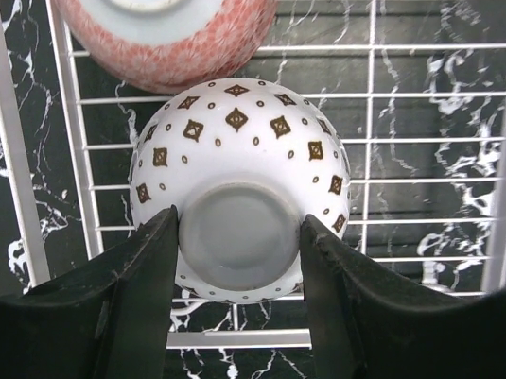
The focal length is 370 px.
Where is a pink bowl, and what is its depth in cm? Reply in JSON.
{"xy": [183, 42], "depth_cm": 16.3}
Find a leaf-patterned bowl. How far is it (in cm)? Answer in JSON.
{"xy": [239, 152], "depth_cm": 14.8}
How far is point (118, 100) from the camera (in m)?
0.253
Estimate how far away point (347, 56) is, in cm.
25.0
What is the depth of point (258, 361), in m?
0.313
